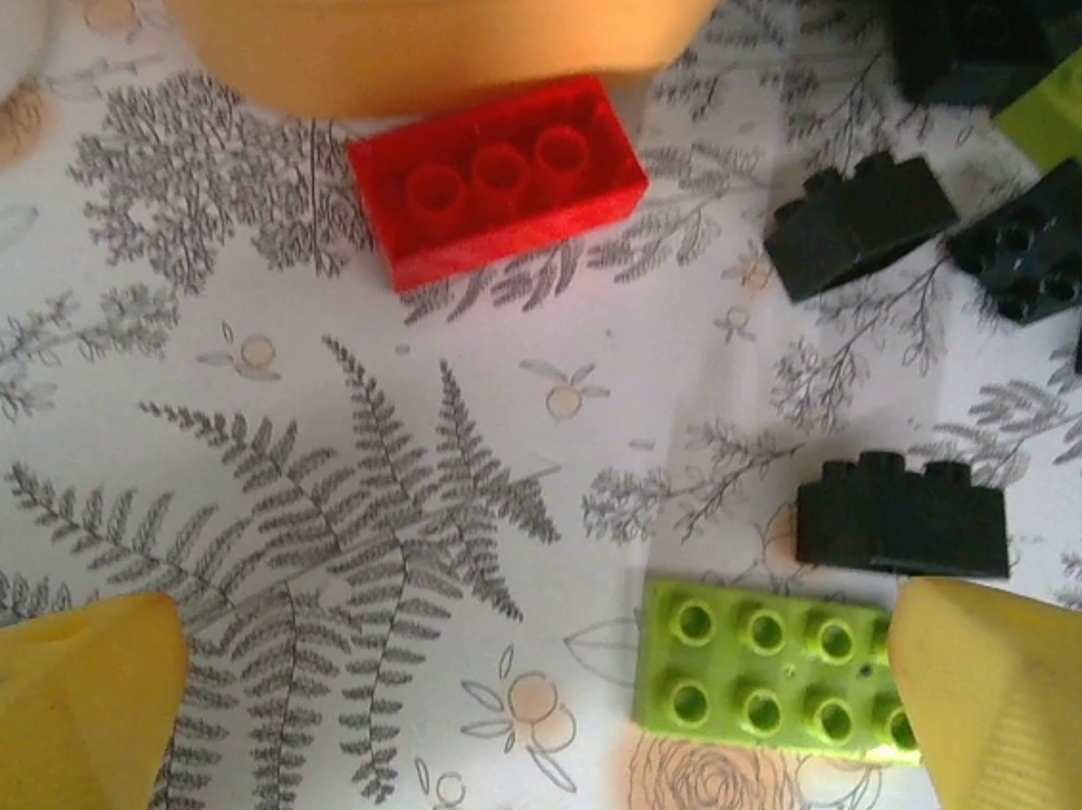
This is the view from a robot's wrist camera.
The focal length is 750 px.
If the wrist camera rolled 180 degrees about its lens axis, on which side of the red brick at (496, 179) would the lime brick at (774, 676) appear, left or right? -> Left.
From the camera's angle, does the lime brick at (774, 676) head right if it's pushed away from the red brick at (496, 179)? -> Yes.
